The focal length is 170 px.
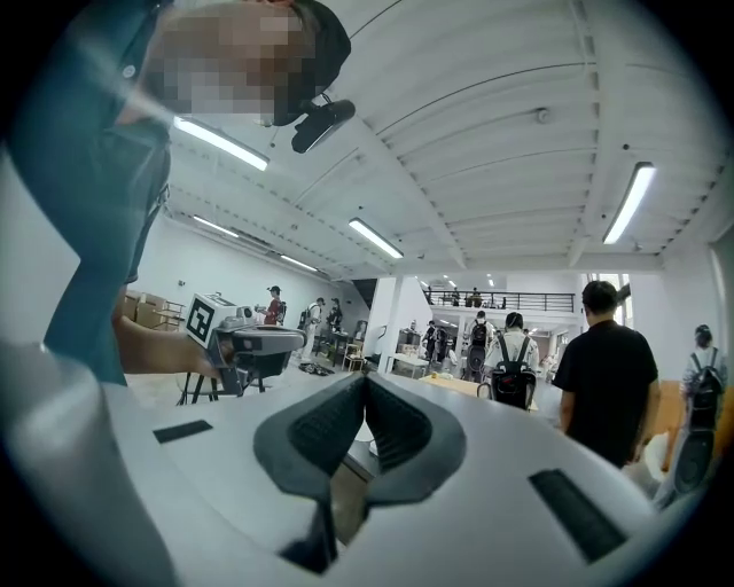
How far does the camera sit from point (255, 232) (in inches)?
144.03

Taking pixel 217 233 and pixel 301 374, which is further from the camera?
pixel 217 233

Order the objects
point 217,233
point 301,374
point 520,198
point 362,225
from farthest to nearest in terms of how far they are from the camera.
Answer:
point 217,233, point 301,374, point 362,225, point 520,198

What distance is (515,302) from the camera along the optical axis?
16.700ft

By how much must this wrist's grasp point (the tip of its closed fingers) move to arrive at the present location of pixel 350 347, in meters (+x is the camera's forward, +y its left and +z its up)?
(4.222, 0.453, -1.445)

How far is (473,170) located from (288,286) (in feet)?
16.97

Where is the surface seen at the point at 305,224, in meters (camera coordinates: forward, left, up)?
(3.053, 1.182, 1.250)

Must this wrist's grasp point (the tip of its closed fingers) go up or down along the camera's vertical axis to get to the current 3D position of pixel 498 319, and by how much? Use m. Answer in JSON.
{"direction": "down", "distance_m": 1.019}

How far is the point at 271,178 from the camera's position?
6.383 feet

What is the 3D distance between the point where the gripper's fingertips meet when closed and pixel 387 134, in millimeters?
1781

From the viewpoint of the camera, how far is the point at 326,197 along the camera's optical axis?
7.379 feet

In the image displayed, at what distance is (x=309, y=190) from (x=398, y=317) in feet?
9.97

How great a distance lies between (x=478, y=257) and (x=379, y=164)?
2.50 meters

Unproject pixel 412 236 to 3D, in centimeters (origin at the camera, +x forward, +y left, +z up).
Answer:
(280.8, -74.6, 90.4)

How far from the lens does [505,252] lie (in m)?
2.43

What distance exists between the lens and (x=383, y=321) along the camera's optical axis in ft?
15.82

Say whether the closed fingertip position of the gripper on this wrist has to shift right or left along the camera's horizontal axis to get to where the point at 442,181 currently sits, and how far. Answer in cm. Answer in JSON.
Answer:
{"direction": "right", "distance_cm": 77.9}

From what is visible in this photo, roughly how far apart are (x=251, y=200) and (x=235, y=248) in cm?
233.5

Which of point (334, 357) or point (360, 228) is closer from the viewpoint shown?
point (360, 228)

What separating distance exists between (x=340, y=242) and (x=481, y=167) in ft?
9.60

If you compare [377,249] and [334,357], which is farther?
[334,357]

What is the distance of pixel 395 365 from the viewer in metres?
3.89

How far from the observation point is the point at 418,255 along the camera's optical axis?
3.43m

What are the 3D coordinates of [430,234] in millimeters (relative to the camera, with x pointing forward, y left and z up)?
(2599, -996, 889)

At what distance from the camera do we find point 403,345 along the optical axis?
13.214ft

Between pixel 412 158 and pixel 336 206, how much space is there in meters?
1.37

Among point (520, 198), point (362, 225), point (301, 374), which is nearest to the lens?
point (520, 198)
